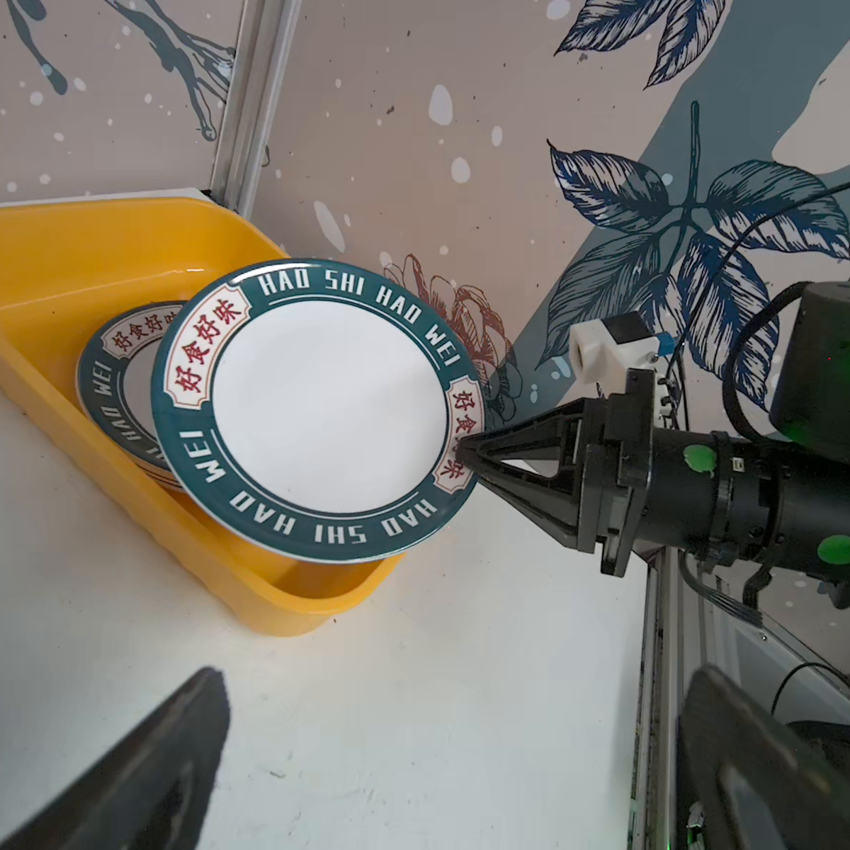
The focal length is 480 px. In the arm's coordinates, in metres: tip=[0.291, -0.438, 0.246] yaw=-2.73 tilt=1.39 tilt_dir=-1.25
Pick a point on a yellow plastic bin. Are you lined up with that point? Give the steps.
Yellow plastic bin: at (71, 243)
Where the gripper would land if lowered straight down: below the image
Error right in the image ~ -0.246 m
Error up in the image ~ 0.331 m
Image right, in the arm's axes = (cos(yaw), sin(yaw)) = (cos(-2.73), sin(-2.73)) = (-0.916, -0.400)
Image up, in the arm's axes = (-sin(yaw), cos(yaw)) = (0.400, -0.916)
Move = error right * image right + error up * image up = -0.246 * (-0.916, -0.400) + 0.331 * (0.400, -0.916) = (0.358, -0.205) m
New position = tip + move = (0.291, -0.438) + (0.358, -0.205) = (0.649, -0.643) m
Distance to move = sqrt(0.358**2 + (-0.205)**2) = 0.413 m
Lined up (within 0.02 m)? 0.413 >= 0.02, so no
